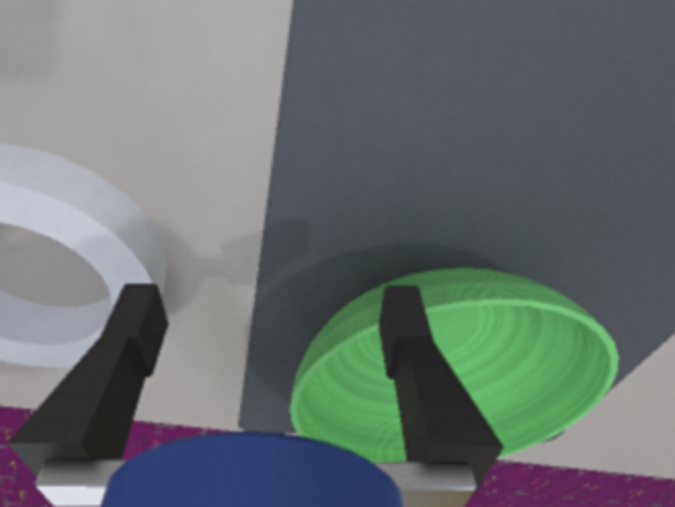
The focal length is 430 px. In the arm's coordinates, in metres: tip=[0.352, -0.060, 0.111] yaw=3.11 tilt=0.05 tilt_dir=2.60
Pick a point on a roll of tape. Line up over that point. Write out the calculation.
Roll of tape: at (15, 198)
Going straight down, the gripper lands at: (274, 202)
Error right in the picture ≈ -0.092 m
Error up in the picture ≈ 0.020 m
Picture right, in the arm's axes = (cos(yaw), sin(yaw)) = (cos(3.11), sin(3.11)) = (-1.000, 0.032)
Picture up, in the arm's axes = (-sin(yaw), cos(yaw)) = (-0.032, -1.000)
Move = error right · picture right + error up · picture up = -0.092 · (-1.000, 0.032) + 0.020 · (-0.032, -1.000) = (0.091, -0.023) m
Target = tip + move = (0.352, -0.060) + (0.091, -0.023) = (0.443, -0.083) m
Length of the move = √(0.091² + (-0.023)²) = 0.094 m
Already lined up (within 0.02 m)? 0.094 ≥ 0.02, so no
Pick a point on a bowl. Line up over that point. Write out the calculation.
Bowl: at (487, 347)
Going straight down, the gripper lands at: (274, 202)
Error right in the picture ≈ 0.121 m
Error up in the picture ≈ -0.103 m
Picture right, in the arm's axes = (cos(yaw), sin(yaw)) = (cos(3.11), sin(3.11)) = (-1.000, 0.032)
Picture up, in the arm's axes = (-sin(yaw), cos(yaw)) = (-0.032, -1.000)
Move = error right · picture right + error up · picture up = 0.121 · (-1.000, 0.032) + (-0.103) · (-0.032, -1.000) = (-0.118, 0.107) m
Target = tip + move = (0.352, -0.060) + (-0.118, 0.107) = (0.234, 0.047) m
Length of the move = √((-0.118)² + 0.107²) = 0.159 m
Already lined up (within 0.02 m)? 0.159 ≥ 0.02, so no
